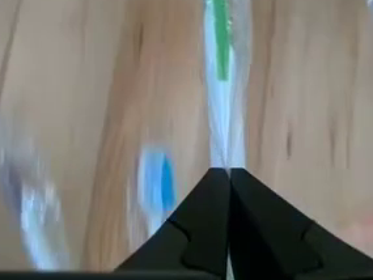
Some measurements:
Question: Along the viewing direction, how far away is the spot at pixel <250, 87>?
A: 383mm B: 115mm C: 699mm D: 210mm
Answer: D

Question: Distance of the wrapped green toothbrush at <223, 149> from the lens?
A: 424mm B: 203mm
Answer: B

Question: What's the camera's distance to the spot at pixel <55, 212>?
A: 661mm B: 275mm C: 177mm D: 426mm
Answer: C

